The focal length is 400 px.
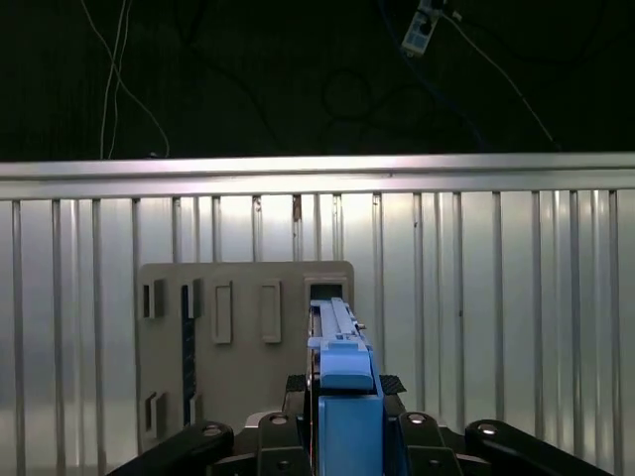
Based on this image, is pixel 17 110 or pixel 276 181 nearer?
pixel 276 181

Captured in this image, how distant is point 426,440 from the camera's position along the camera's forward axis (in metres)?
0.103

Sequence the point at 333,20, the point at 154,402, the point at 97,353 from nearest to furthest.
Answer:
1. the point at 154,402
2. the point at 97,353
3. the point at 333,20

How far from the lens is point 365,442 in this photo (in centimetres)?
12.4

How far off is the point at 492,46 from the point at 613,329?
3.629ft

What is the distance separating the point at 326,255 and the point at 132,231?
19.4 centimetres

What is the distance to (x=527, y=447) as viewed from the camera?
0.333 ft

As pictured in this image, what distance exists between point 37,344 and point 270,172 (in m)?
0.288

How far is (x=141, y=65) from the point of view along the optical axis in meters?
1.215

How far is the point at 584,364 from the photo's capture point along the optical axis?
1.282 feet

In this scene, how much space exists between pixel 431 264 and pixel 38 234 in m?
0.391

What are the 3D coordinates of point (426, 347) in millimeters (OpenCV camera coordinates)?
(110, 105, 390)

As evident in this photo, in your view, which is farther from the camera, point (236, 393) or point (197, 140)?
point (197, 140)

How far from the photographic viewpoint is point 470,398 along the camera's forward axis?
0.389 metres

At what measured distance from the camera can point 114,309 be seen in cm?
38.8

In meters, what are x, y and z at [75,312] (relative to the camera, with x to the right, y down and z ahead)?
(-0.238, 0.070, 0.388)

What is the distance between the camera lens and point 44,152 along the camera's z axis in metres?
1.214

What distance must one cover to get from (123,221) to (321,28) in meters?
1.061

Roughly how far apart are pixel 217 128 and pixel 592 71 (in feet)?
3.868

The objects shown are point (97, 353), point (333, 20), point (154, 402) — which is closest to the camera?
point (154, 402)

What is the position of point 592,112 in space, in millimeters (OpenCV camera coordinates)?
(864, -404, 1211)

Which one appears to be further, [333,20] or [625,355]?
[333,20]

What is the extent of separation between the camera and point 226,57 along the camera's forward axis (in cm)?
121.0
